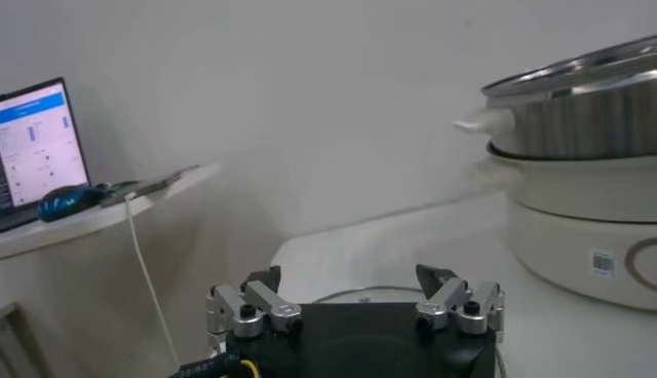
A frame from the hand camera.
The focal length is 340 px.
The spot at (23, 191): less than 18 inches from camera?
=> No.
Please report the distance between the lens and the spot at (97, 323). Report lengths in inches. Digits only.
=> 36.7
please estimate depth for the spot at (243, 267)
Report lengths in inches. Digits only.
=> 31.5
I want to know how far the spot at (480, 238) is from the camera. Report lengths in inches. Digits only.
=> 20.0
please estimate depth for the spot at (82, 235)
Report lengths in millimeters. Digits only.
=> 358
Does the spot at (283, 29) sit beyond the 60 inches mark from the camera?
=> No.
